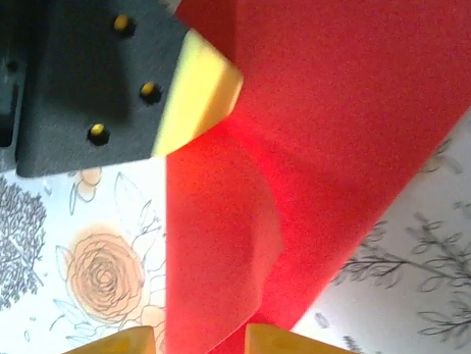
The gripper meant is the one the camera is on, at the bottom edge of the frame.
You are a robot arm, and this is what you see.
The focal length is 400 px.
Operator: What is the vertical displacement of the red paper sheet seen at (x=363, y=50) from the gripper axis in the gripper's frame?
Robot: Move 2.4 in up.
Operator: How far to go forward till I'm level with the red paper sheet?
Robot: Approx. 2.3 in.
Operator: Relative to my gripper, is the red paper sheet on the left or the right?
Robot: The red paper sheet? right.
